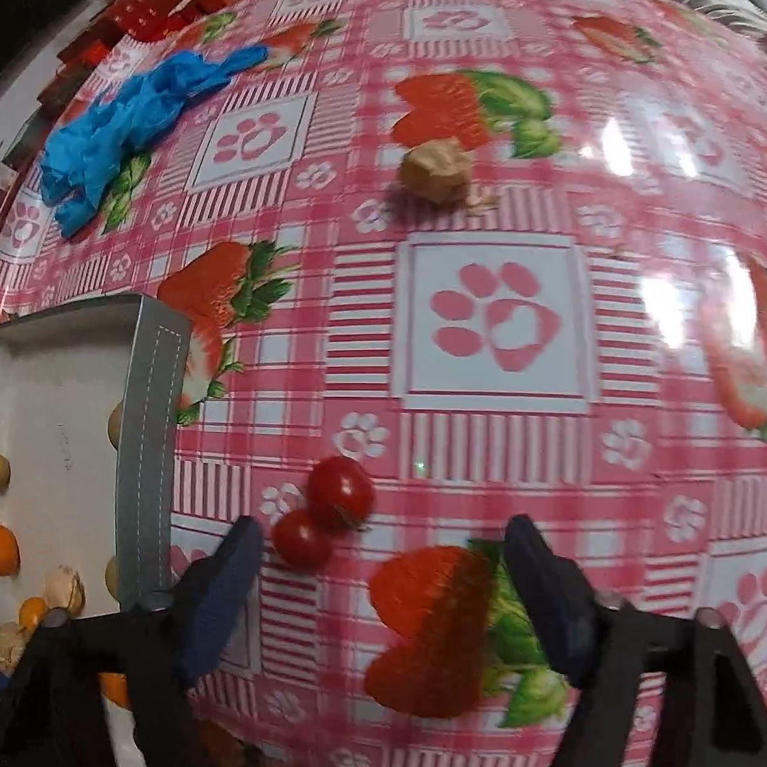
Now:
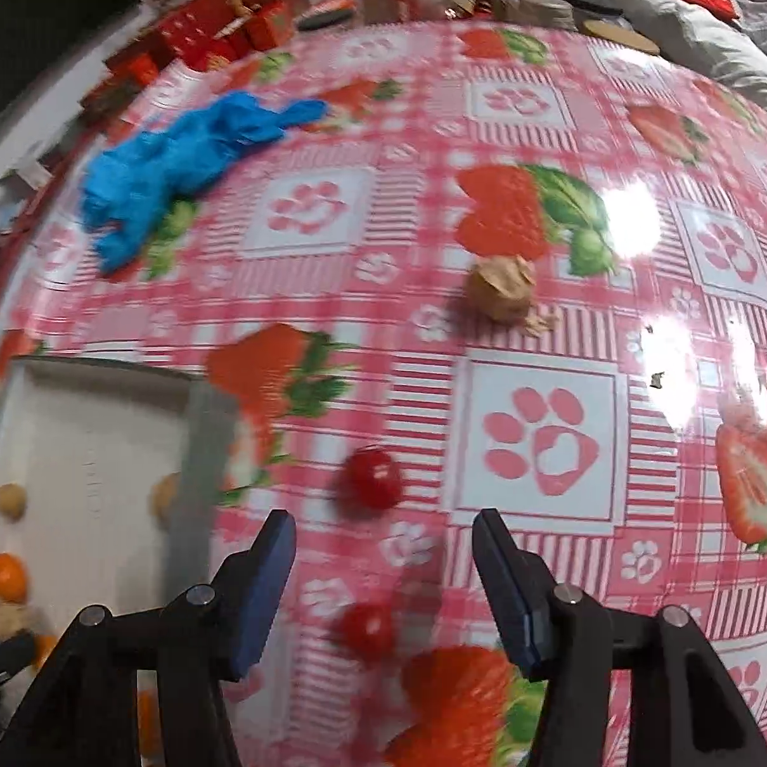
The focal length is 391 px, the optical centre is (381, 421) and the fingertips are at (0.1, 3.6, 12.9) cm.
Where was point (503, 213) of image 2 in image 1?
[441, 113]
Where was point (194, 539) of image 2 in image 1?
[152, 460]
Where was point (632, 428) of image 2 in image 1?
[597, 299]
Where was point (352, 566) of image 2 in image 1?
[306, 467]
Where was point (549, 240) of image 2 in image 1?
[489, 131]
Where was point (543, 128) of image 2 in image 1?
[483, 40]
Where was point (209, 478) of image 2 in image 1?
[162, 396]
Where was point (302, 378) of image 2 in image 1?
[248, 286]
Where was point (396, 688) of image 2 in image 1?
[366, 604]
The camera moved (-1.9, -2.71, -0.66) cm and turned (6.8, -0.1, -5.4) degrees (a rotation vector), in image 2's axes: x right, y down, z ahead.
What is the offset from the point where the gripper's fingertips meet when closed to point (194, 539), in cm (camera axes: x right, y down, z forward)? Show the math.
In image 1: (152, 460)
Lens distortion: too large to triangulate
Depth ~ 14.9 cm
Right of the camera ~ -8.1 cm
Down from the camera ~ 5.1 cm
From the fingertips = (right, down, depth) - fingertips = (-8.1, 5.1, 14.9) - (0.1, 3.6, 12.9) = (-8.2, 1.5, 2.0) cm
Would closing now pinch that exact spot? no
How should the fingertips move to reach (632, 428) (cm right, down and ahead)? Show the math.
In image 1: (597, 299)
Lens distortion: too large to triangulate
Depth ~ 14.2 cm
Right of the camera ~ 10.7 cm
Down from the camera ~ 0.3 cm
From the fingertips = (right, down, depth) - fingertips = (10.7, 0.3, 14.2) - (0.1, 3.6, 12.9) = (10.6, -3.3, 1.3) cm
Would closing now pinch that exact spot? no
